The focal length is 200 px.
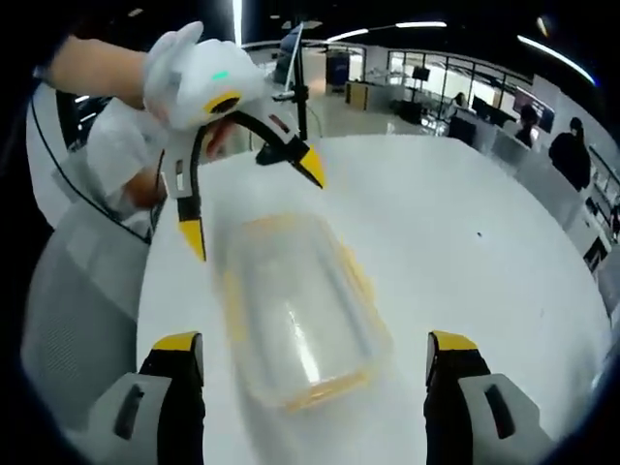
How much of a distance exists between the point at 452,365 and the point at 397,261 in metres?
0.22

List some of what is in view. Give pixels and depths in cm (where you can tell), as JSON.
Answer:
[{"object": "container", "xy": [299, 310], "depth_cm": 22.7}, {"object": "chair", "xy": [77, 310]}]

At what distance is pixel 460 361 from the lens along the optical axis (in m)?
0.06

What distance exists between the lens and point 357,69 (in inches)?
149.79

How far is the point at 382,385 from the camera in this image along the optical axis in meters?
0.16

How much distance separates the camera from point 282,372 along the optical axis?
0.18m

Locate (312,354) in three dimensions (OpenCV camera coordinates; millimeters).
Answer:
(-1, 121, 191)

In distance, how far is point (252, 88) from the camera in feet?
0.35

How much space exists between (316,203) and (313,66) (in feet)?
18.33

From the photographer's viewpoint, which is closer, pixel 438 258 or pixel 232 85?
pixel 232 85

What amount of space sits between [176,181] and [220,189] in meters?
0.28

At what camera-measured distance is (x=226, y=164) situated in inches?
19.92

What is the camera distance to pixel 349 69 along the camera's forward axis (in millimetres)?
3953

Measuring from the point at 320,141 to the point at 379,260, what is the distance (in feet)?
1.51

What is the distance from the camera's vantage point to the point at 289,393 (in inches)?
6.31

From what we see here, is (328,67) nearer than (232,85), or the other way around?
(232,85)

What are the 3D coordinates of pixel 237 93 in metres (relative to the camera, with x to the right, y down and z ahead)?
(-0.049, -0.094, 0.101)

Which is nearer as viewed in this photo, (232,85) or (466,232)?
(232,85)
